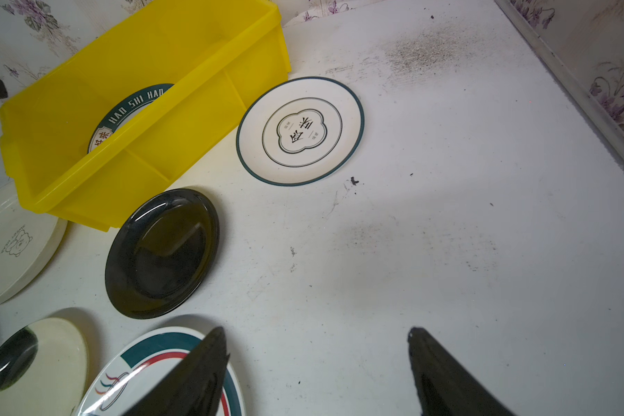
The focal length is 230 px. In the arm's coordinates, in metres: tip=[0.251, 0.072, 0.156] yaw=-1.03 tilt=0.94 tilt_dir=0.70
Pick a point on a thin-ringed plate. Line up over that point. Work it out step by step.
Thin-ringed plate: at (300, 129)
Spot straight below the gripper: (344, 333)
Gap right in the picture ≈ -0.048 m
Gap up in the picture ≈ 0.250 m
Picture right, in the arm's axes = (cos(yaw), sin(yaw)) = (cos(-1.03), sin(-1.03)) = (0.515, -0.857)
Picture up, in the arm's axes = (-sin(yaw), cos(yaw)) = (0.857, 0.515)
Move = gap right × picture right + gap up × picture up = -0.048 × (0.515, -0.857) + 0.250 × (0.857, 0.515) = (0.190, 0.170) m
Goal = tip + move = (0.251, 0.072) + (0.190, 0.170) = (0.441, 0.242) m
Distance to move = √(0.190² + 0.170²) = 0.255 m
Lined up before the move (within 0.02 m)? 0.255 ≥ 0.02, so no
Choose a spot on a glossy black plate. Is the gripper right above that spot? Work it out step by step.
Glossy black plate: at (164, 247)
Spot straight below the gripper: (344, 333)
Gap right in the picture ≈ -0.225 m
Gap up in the picture ≈ 0.092 m
Picture right, in the arm's axes = (cos(yaw), sin(yaw)) = (cos(-1.03), sin(-1.03)) = (0.515, -0.857)
Picture up, in the arm's axes = (-sin(yaw), cos(yaw)) = (0.857, 0.515)
Move = gap right × picture right + gap up × picture up = -0.225 × (0.515, -0.857) + 0.092 × (0.857, 0.515) = (-0.037, 0.240) m
Goal = tip + move = (0.251, 0.072) + (-0.037, 0.240) = (0.214, 0.312) m
Distance to move = √((-0.037)² + 0.240²) = 0.243 m
Lined up (within 0.02 m)? 0.243 ≥ 0.02, so no
